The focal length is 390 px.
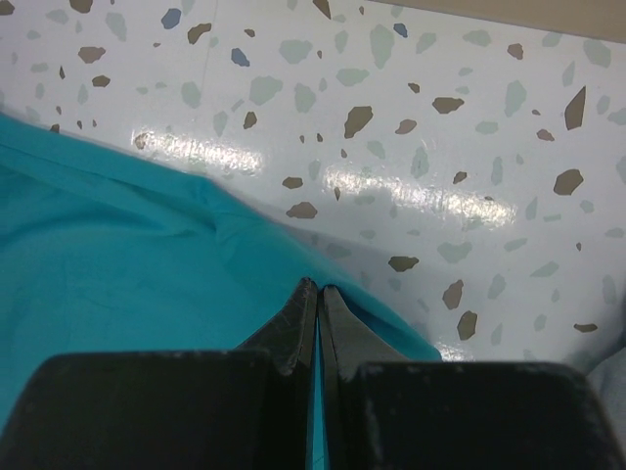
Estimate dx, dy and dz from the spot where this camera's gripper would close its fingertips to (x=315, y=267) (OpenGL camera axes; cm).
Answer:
(-0.2, 0.0, -11.2)

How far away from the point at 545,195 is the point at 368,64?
0.143 meters

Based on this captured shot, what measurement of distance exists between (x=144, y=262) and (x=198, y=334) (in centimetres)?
6.6

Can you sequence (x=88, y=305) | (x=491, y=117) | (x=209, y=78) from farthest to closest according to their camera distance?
(x=88, y=305)
(x=209, y=78)
(x=491, y=117)

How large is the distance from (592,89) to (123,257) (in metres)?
0.336

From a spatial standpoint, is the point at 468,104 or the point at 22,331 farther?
the point at 22,331

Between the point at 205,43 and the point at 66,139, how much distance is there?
0.125 meters

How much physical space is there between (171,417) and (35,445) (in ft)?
0.034

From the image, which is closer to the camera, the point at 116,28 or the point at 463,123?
the point at 463,123

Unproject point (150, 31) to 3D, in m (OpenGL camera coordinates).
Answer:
(-0.120, 0.147, -0.267)

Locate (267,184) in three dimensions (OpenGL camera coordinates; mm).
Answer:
(-37, 39, -267)

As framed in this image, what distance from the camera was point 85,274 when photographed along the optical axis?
0.290 m

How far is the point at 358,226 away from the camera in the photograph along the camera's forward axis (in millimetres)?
262

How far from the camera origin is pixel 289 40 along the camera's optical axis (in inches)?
10.09

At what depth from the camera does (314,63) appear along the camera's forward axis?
255mm

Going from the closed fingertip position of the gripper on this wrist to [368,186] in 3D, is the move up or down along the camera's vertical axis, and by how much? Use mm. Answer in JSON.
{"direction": "up", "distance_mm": 54}

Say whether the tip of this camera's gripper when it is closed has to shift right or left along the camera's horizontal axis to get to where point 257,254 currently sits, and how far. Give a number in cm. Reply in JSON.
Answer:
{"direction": "left", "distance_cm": 4.2}

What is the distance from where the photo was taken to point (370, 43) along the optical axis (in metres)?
0.250

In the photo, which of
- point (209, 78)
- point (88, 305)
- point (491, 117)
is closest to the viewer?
point (491, 117)

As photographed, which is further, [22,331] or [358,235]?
[22,331]

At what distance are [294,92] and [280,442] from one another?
243 millimetres

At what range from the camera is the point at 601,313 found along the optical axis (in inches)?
9.74

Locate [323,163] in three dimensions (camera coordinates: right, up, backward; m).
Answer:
(0.002, 0.053, -0.261)

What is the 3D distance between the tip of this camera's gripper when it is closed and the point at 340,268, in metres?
0.117

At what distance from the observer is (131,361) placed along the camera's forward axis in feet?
0.110

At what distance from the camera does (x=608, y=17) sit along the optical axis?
22.8 centimetres

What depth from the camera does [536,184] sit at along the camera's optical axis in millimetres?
245
